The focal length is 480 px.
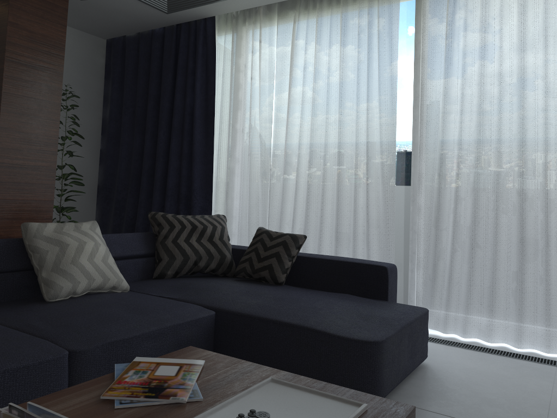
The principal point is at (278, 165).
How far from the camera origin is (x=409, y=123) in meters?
3.64

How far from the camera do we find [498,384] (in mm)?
2390

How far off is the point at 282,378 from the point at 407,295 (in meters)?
2.34

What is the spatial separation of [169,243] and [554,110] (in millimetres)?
2625

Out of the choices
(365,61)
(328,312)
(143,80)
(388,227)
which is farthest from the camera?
(143,80)

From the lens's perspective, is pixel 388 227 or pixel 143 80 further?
pixel 143 80

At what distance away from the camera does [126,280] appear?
304 cm

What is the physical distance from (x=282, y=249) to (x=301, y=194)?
3.03 feet

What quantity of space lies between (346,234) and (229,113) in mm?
1544

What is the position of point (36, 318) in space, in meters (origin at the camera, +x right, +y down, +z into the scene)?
(-1.05, 0.66, 2.09)

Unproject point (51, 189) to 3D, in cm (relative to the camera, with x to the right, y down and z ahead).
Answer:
(-174, 18, 369)

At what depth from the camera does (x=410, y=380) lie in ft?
7.87

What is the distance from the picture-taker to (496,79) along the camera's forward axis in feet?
10.5

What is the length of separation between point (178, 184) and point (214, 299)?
2.21 meters

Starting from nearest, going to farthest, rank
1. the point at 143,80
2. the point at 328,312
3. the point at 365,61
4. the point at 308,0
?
1. the point at 328,312
2. the point at 365,61
3. the point at 308,0
4. the point at 143,80

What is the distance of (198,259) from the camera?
3.23m

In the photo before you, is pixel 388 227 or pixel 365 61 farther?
pixel 365 61

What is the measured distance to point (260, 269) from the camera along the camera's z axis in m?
3.10

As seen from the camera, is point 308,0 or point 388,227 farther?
point 308,0

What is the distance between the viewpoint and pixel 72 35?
500 cm

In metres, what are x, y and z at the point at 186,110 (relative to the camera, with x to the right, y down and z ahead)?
(-0.88, -0.54, 4.62)

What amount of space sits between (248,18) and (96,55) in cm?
192

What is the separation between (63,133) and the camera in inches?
194
